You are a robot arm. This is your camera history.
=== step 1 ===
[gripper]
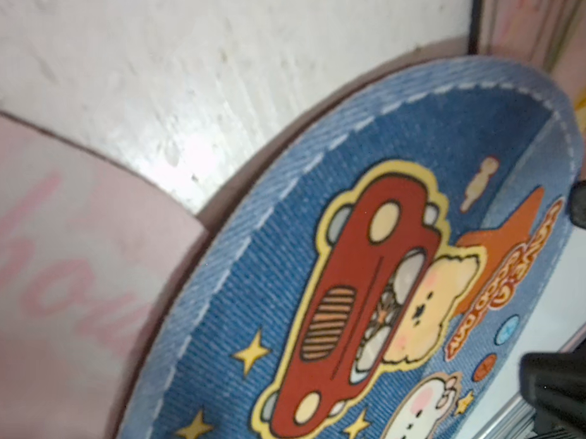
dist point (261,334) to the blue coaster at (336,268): 0.024 m
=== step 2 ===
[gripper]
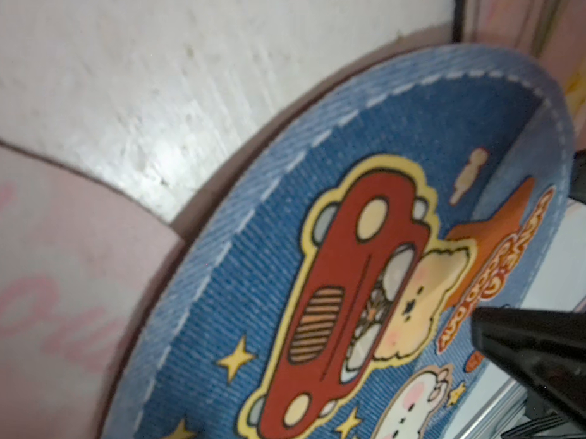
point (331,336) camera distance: 0.115 m
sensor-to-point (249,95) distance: 0.073 m
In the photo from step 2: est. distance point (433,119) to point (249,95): 0.050 m
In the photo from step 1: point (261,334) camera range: 0.096 m
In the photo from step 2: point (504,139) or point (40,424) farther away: point (504,139)
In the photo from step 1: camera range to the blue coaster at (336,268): 0.106 m
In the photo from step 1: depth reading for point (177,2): 0.062 m
